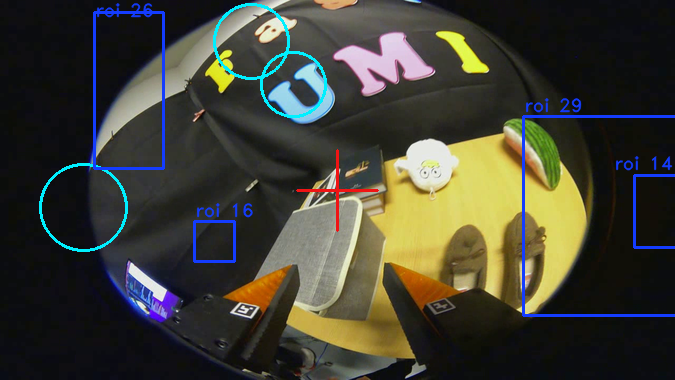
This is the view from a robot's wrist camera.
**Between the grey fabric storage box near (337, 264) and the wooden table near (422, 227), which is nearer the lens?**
the grey fabric storage box

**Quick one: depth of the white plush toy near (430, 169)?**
16.9 in

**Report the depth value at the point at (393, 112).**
25.7 in

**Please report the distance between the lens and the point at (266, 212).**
43.9 in

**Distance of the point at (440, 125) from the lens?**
24.9 in

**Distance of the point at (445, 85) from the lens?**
18.8 in

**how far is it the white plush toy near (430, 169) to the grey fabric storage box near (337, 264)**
14.8 in

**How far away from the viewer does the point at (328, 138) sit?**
32.4 in

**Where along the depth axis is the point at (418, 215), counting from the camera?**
17.3 in

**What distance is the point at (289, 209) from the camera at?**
47.6 in

